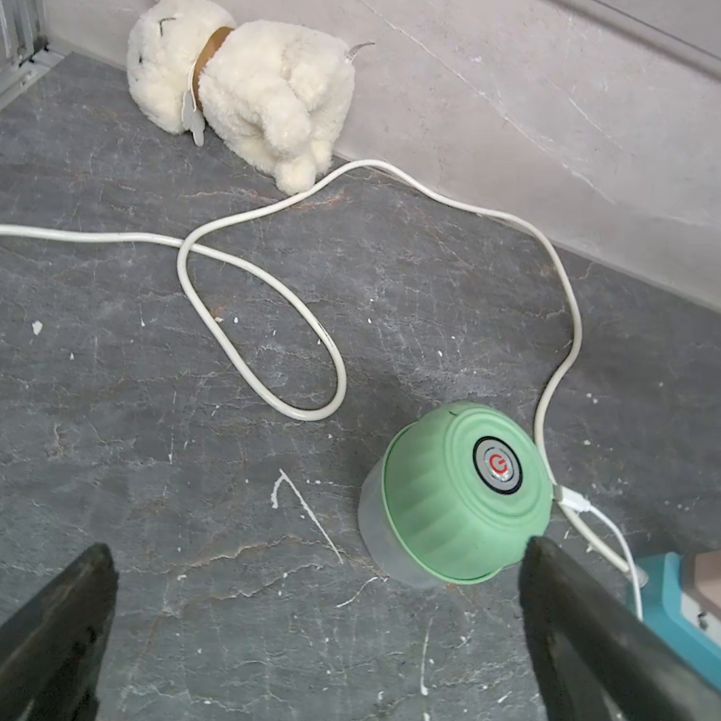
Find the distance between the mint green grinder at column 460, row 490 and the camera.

It's roughly 0.231 metres from the lens.

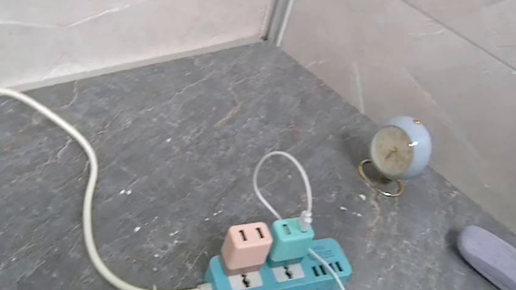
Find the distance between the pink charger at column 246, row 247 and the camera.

It's roughly 0.382 metres from the lens.

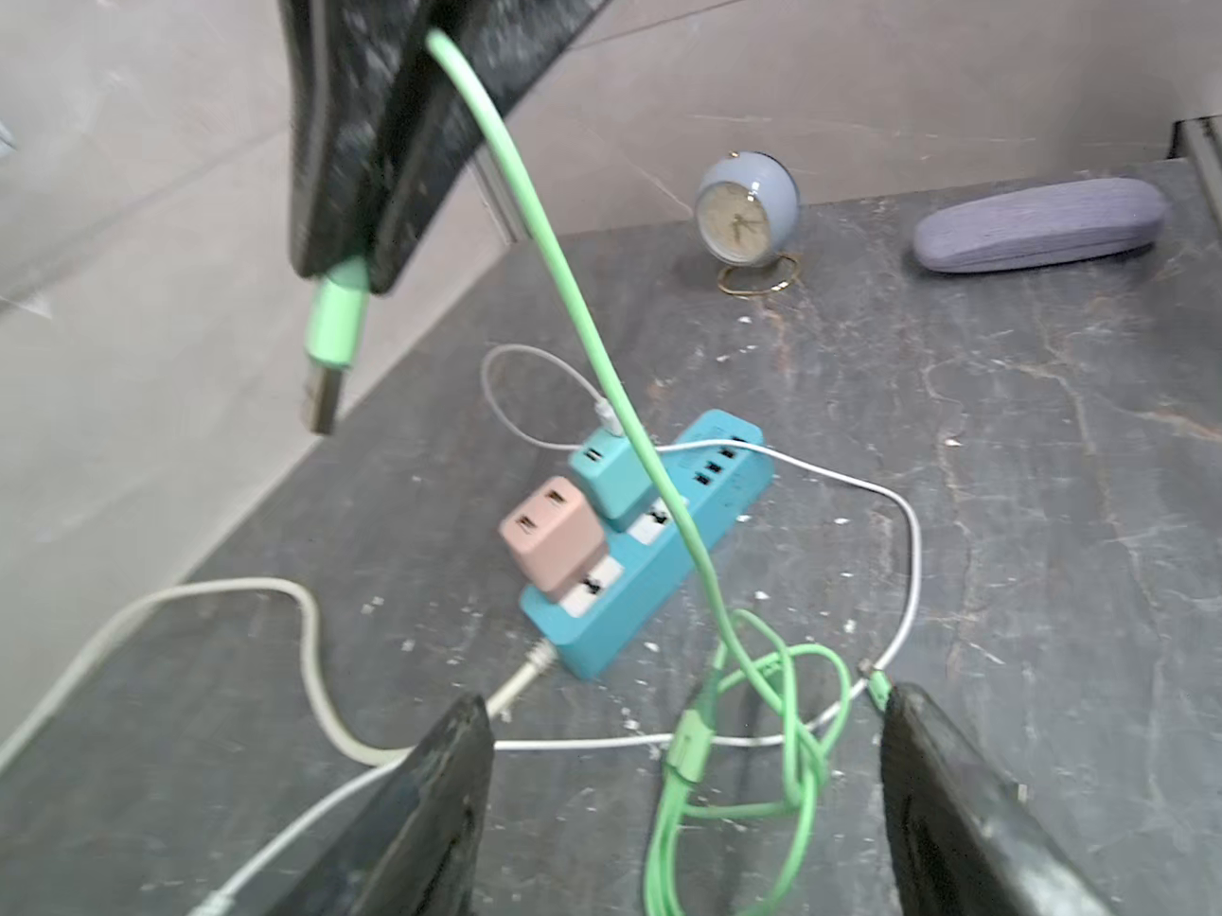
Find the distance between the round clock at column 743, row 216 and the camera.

It's roughly 0.531 metres from the lens.

